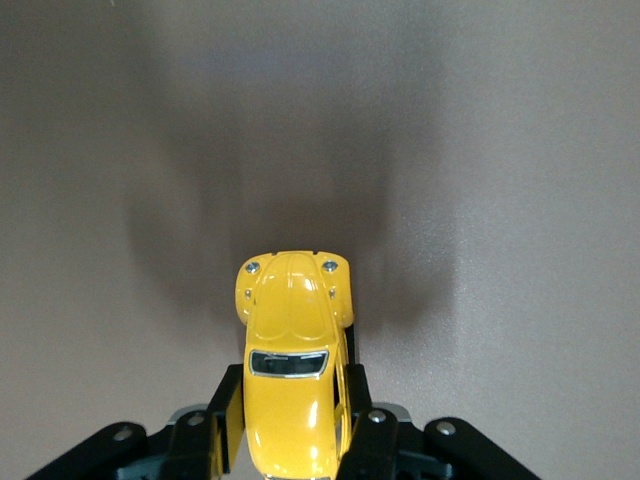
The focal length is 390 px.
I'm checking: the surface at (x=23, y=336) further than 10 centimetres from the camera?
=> yes
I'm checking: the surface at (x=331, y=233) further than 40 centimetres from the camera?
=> no
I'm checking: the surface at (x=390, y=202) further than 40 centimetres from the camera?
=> no
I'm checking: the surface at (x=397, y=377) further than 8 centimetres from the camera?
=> yes
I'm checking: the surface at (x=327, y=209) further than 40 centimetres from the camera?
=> no
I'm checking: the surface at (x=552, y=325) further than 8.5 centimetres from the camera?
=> yes
